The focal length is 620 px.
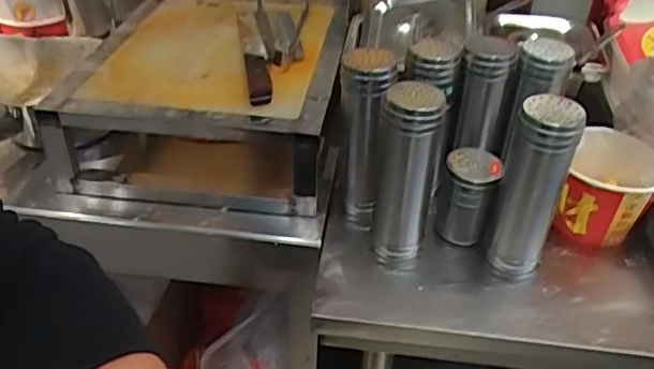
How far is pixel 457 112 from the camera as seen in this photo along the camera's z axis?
0.735 m

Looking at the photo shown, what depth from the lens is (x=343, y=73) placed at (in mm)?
662

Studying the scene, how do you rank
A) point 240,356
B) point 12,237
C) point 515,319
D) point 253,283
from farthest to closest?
point 240,356, point 253,283, point 515,319, point 12,237

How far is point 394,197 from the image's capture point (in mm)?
688

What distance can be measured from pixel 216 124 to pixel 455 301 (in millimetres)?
338

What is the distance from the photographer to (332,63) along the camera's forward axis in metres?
0.781

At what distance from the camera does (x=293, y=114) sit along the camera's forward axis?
2.432ft

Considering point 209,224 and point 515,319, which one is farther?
point 209,224

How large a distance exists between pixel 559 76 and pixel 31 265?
0.610 m

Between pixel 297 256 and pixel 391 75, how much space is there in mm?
245

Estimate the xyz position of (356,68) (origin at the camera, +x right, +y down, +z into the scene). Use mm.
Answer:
(31, -122, 652)

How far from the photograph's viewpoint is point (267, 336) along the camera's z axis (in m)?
0.921

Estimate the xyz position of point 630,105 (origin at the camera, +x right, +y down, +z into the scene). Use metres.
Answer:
(0.369, -0.096, 0.754)

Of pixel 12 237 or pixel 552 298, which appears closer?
pixel 12 237

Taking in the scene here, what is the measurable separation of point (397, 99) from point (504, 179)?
0.529 ft

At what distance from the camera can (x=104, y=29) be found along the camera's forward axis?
1.043 metres

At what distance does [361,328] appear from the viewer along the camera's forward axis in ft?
2.174

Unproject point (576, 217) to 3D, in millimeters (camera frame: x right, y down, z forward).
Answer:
(295, 39, 736)

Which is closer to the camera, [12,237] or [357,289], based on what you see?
[12,237]

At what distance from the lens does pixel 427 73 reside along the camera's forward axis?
0.703 meters

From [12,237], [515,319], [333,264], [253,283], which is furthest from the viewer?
[253,283]

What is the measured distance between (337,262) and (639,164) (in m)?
0.376
